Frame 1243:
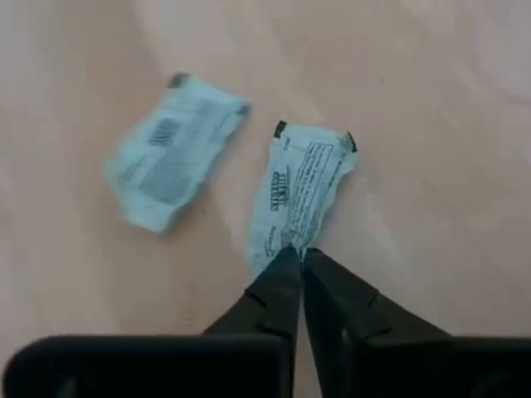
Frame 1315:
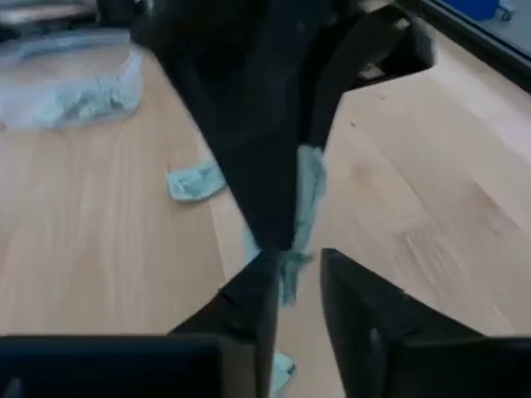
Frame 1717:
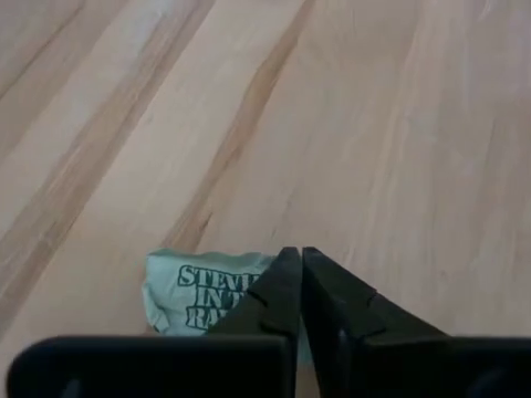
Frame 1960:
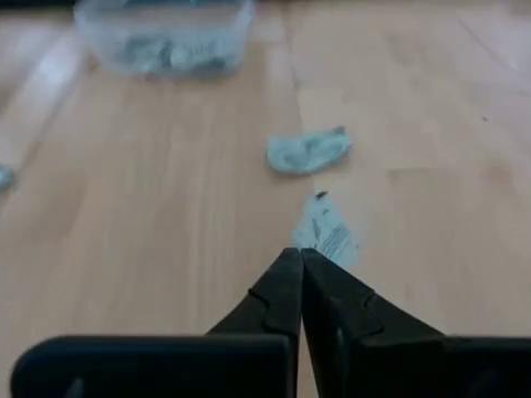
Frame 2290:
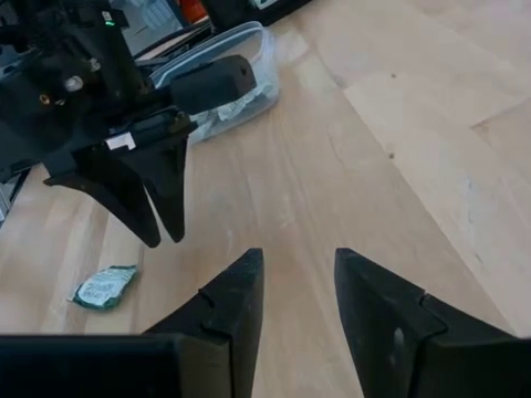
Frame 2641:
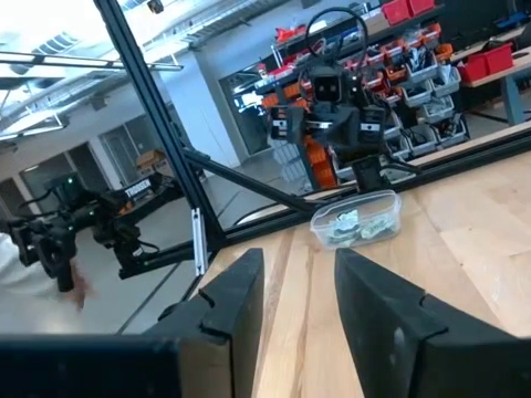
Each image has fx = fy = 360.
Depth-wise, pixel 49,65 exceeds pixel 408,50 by 217.5cm.
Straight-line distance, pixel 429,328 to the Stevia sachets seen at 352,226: 52.4cm.
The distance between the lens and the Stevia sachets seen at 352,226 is 57.2cm.
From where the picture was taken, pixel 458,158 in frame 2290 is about 20.1cm away.
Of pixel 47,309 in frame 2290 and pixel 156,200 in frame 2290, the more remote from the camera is pixel 47,309 in frame 2290.
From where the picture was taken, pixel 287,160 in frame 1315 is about 11.0cm away.
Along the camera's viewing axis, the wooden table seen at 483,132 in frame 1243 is 11.6cm out.
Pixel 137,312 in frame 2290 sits 23.8cm from the camera.
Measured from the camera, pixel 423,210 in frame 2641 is 59.6cm away.
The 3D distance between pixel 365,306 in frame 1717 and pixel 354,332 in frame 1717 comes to 0.9cm.
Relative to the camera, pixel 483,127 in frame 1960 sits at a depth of 25.6cm.
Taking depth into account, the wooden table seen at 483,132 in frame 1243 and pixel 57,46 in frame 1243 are 17.6cm apart.
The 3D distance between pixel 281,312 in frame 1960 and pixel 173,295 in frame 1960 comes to 12.0cm.
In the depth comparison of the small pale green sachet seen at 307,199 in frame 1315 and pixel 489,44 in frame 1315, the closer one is the small pale green sachet seen at 307,199 in frame 1315.
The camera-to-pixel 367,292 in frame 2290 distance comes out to 8.0cm.
